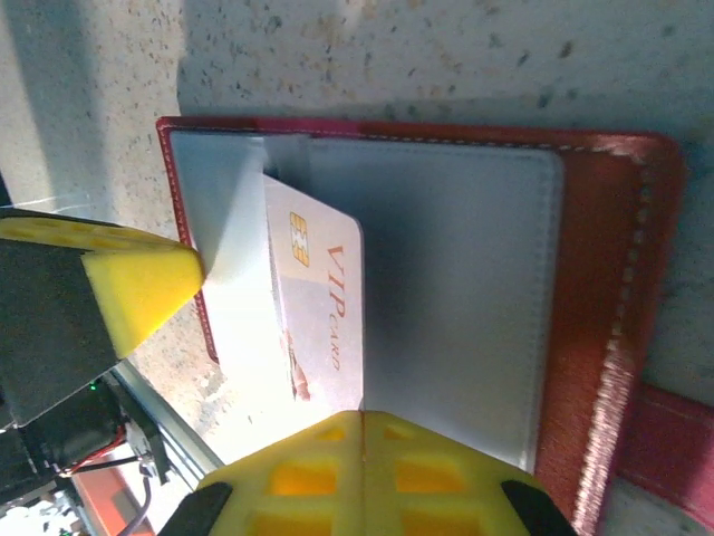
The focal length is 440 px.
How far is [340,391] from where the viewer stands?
0.105 metres

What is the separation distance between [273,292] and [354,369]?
41 mm

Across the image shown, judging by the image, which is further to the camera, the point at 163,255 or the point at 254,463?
the point at 163,255

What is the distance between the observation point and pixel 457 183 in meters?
0.079

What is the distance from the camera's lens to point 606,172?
6.4 centimetres

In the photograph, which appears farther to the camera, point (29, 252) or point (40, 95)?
point (40, 95)

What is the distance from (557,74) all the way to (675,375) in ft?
0.169

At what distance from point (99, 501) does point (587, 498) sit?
30.14 inches

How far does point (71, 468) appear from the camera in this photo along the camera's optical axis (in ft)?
1.218

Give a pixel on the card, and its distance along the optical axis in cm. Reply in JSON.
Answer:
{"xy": [324, 300], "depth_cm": 10.1}

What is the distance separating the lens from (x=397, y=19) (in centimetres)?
8.3

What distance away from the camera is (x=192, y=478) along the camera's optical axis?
1.100 ft

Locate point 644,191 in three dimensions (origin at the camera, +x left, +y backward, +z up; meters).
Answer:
(-0.041, -0.062, 0.012)

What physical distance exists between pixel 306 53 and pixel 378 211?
0.043m

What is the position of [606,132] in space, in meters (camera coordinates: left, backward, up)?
(-0.037, -0.064, 0.021)

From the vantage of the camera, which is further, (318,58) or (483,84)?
(318,58)

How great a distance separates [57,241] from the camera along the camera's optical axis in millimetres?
133

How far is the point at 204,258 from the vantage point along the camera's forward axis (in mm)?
157
